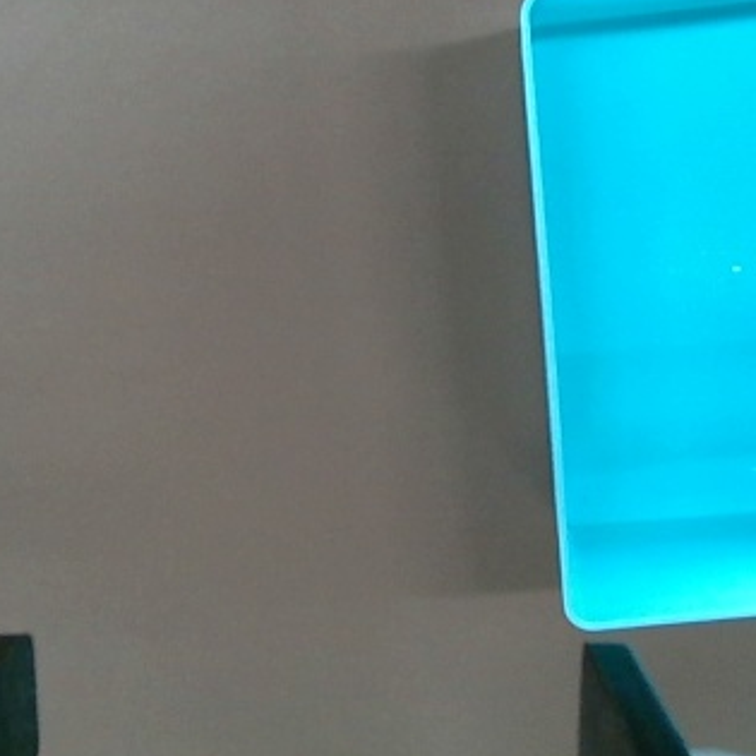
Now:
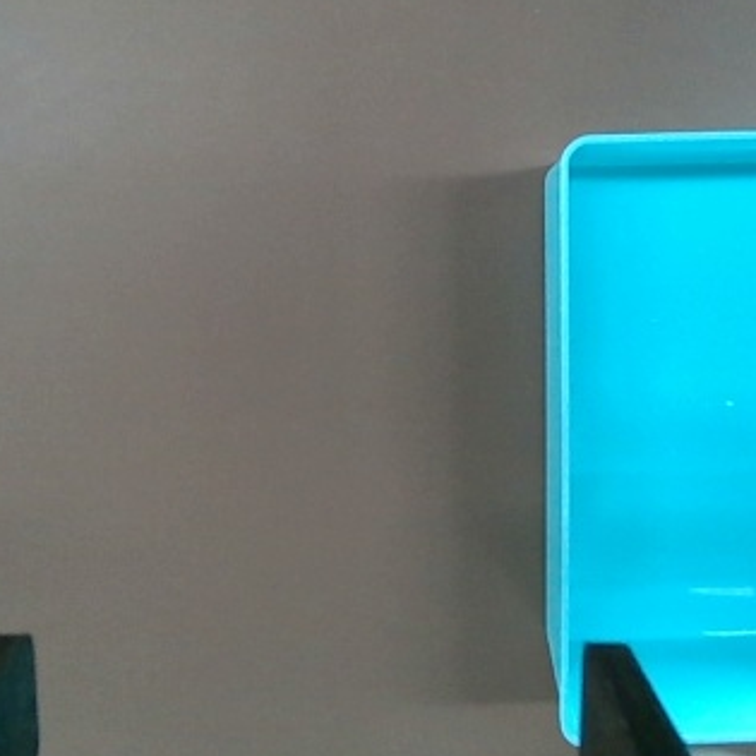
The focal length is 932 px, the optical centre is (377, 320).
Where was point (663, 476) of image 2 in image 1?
[670, 350]
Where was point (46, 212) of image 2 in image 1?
[3, 123]
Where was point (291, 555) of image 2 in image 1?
[289, 457]
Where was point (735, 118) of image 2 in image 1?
out of view
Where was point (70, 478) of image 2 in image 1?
[60, 395]
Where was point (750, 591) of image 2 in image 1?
out of view
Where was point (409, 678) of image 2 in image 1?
[419, 572]
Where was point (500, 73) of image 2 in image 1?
out of view
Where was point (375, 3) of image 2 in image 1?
out of view
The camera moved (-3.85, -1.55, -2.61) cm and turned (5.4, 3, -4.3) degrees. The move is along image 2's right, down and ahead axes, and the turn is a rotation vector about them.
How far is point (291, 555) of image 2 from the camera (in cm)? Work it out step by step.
In image 1: (289, 457)
Lens distortion: small
Corrected for the turn = (289, 457) rotated by (-5.4, -3, 4.3) degrees = (224, 540)
Shift in x = 224 - 291 = -67 px
Pixels from centre = 224 - 377 = -153 px
Depth = (focal length * move right - pixels from centre * move ahead) / shift = (932 * (-3.85) - (-153) * (-2.61)) / (-67) = (-3588.2 - 399.33) / (-67) = -3987.53 / (-67) = 59.5 cm
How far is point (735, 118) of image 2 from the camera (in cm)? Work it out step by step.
In image 1: out of view, so can't triangulate
Depth: about 55.0 cm
